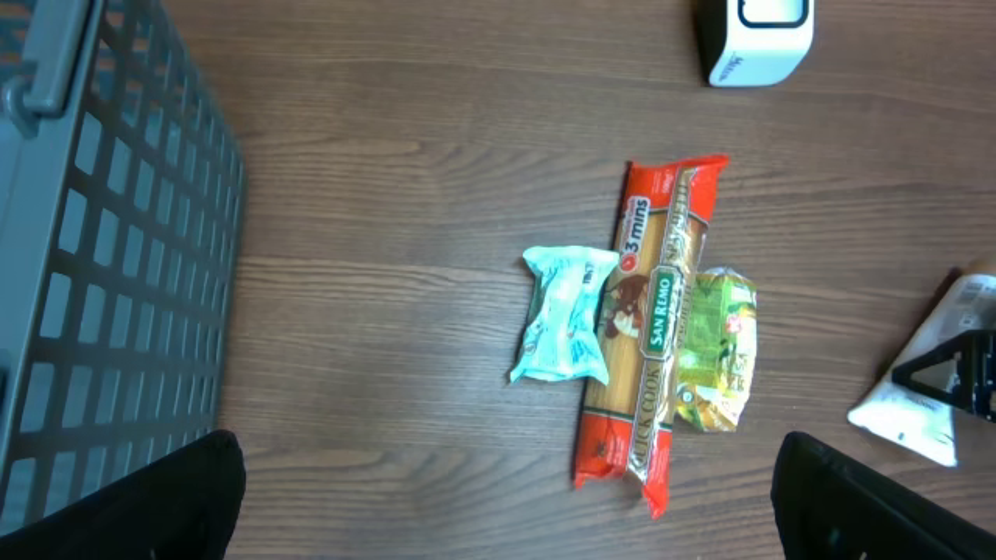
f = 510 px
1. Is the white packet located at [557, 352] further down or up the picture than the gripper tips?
up
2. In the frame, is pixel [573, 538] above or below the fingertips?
below
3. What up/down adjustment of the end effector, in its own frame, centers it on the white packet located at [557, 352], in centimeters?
16.6 down
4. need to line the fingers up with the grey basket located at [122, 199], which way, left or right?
left
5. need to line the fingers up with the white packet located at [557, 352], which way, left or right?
right
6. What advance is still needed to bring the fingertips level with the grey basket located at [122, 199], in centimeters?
17.6
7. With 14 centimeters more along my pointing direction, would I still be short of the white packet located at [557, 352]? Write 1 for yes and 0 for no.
1
